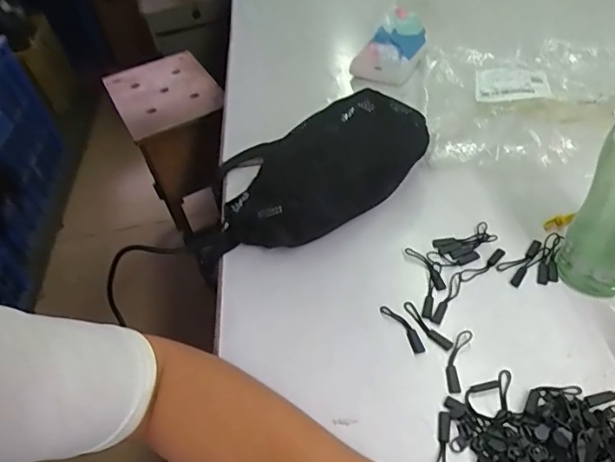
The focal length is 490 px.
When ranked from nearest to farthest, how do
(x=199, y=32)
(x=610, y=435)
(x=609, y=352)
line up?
(x=610, y=435), (x=609, y=352), (x=199, y=32)

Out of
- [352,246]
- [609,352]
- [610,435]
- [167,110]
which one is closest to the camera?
[610,435]

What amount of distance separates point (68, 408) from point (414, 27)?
68.9cm

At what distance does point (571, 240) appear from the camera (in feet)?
1.514

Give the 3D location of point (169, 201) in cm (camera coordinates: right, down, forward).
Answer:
(-37.8, -8.3, 137.6)

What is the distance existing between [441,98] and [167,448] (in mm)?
555

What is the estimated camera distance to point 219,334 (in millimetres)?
474

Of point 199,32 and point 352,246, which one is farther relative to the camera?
point 199,32

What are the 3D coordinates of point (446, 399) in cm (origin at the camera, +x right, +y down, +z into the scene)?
(11.6, 14.1, 40.5)

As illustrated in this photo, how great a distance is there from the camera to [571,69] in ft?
2.256

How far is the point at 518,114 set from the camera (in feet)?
2.014

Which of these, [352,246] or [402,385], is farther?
[352,246]

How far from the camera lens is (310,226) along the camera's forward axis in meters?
0.524

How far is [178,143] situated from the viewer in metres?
1.174

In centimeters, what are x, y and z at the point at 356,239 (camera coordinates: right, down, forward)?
(5.4, 0.9, 53.2)

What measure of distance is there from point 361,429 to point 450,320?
0.133 m

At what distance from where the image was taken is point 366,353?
44.7 centimetres

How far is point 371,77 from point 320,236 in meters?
0.348

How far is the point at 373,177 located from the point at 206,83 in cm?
84.5

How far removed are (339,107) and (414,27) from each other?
264 millimetres

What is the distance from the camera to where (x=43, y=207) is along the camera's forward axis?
1.553m

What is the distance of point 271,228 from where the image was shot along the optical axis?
0.524 metres

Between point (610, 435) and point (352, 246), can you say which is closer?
point (610, 435)
